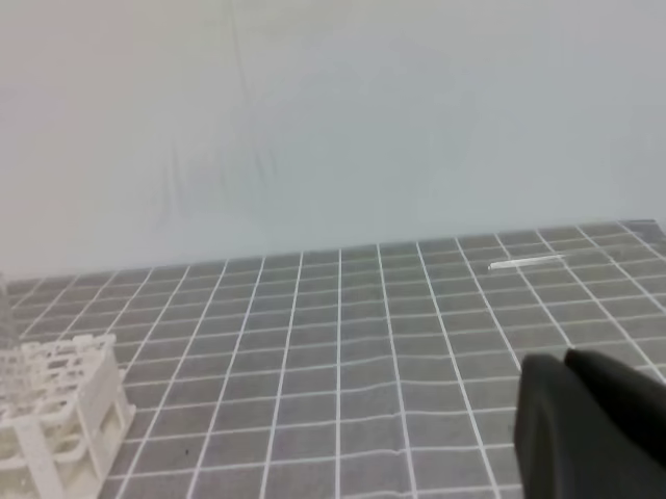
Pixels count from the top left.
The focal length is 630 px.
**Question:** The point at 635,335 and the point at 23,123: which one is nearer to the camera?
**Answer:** the point at 635,335

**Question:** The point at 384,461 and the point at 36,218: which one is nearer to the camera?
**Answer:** the point at 384,461

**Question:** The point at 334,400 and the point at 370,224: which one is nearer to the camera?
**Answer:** the point at 334,400

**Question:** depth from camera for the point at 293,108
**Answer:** 73.9 centimetres

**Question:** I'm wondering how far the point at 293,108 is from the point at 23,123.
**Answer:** 32.4 centimetres

